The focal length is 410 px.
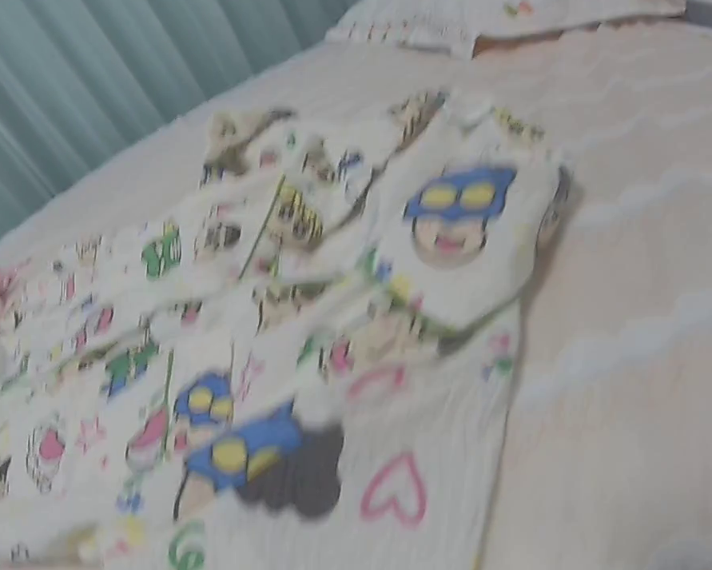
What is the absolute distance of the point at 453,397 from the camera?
0.139 metres

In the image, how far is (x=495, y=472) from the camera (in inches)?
4.78

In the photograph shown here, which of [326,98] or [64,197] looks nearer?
[326,98]

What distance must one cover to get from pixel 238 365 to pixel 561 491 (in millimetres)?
145

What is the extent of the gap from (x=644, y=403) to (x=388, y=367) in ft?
0.298

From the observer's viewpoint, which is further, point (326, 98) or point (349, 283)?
point (326, 98)

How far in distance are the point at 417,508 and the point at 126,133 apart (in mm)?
1784

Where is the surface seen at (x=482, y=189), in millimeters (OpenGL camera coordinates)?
(53, 42, -179)

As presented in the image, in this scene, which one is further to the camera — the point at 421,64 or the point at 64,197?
the point at 64,197

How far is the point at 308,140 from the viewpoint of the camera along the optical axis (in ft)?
1.038

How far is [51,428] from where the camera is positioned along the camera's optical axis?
206 mm

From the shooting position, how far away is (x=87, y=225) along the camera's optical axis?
612 mm

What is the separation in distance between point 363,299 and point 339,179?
0.141 meters

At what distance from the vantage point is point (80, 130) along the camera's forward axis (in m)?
1.428

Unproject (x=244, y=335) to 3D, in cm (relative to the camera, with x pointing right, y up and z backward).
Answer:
(-5.6, -2.4, -20.4)

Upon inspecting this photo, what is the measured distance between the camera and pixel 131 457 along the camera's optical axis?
0.543 feet

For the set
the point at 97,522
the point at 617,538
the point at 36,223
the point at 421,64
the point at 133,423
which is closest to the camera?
the point at 617,538

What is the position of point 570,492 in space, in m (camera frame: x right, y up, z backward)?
(0.069, -0.060, -0.111)

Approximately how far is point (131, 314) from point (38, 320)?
0.203 metres

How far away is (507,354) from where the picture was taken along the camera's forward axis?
0.501 feet

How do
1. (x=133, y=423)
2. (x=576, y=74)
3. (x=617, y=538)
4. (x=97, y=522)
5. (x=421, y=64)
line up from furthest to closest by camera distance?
(x=421, y=64) > (x=576, y=74) > (x=133, y=423) > (x=97, y=522) > (x=617, y=538)

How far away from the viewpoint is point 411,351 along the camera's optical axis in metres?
0.151

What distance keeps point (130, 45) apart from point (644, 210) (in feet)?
5.595
